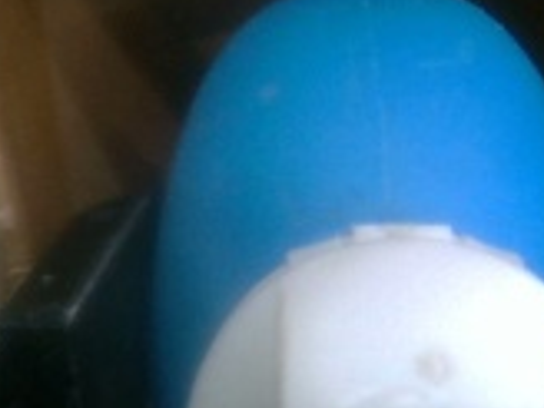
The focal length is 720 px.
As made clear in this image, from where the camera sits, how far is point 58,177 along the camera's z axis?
0.306ft

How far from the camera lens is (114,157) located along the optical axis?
13.1 cm

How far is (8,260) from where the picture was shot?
8.0 centimetres

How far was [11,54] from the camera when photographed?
98mm

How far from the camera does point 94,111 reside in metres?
0.12

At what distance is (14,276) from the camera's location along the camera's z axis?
0.255 ft

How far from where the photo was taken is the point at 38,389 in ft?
0.22

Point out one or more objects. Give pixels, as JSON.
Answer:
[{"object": "white cap", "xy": [383, 323]}]

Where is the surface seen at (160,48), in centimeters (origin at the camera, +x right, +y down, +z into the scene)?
(-2.7, -3.8, 17.8)

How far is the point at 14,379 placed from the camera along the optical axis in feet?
0.22

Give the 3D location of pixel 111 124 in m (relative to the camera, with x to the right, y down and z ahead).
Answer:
(-0.029, -0.015, 0.133)
